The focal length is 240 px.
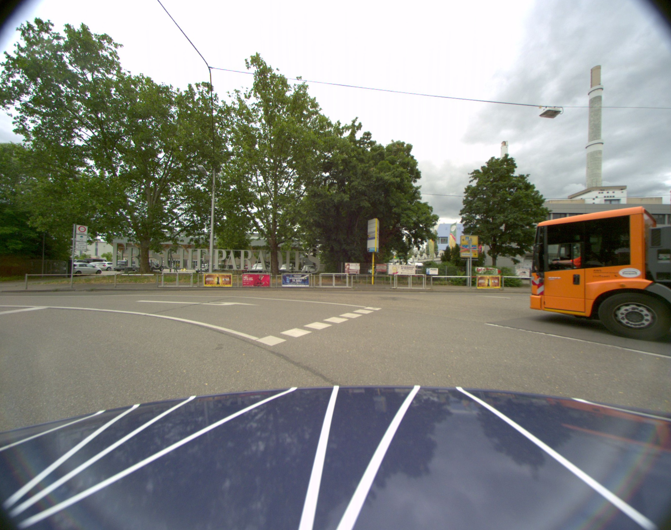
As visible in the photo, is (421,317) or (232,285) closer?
(421,317)

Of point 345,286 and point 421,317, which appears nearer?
point 421,317

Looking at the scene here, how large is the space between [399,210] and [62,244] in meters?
36.5

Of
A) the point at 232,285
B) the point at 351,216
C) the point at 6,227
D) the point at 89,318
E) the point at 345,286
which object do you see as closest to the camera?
the point at 89,318

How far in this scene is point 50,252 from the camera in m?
30.1

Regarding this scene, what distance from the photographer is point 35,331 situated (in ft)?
18.5

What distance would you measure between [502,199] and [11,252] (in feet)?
142

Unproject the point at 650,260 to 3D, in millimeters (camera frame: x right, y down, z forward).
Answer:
(6530, -80, 4887)

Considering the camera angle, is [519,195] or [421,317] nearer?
[421,317]

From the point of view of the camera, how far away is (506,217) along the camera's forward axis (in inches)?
791

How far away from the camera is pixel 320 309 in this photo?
338 inches

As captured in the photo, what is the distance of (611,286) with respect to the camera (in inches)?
210

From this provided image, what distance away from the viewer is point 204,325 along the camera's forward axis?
6269 millimetres

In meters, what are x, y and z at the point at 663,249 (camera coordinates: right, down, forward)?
(6.59, -0.31, 4.73)

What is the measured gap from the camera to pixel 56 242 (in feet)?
92.4

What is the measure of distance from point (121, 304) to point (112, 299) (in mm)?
2506

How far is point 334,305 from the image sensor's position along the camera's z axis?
931 centimetres

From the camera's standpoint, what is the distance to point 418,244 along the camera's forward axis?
2222 centimetres

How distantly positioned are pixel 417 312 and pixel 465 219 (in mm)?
16745

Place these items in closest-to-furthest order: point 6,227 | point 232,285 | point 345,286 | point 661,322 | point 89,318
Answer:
point 661,322
point 89,318
point 232,285
point 345,286
point 6,227

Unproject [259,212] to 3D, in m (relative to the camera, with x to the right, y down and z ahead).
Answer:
(-5.26, -3.69, 16.80)

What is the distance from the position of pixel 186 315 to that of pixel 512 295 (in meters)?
17.0

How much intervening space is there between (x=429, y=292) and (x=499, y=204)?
48.3 feet
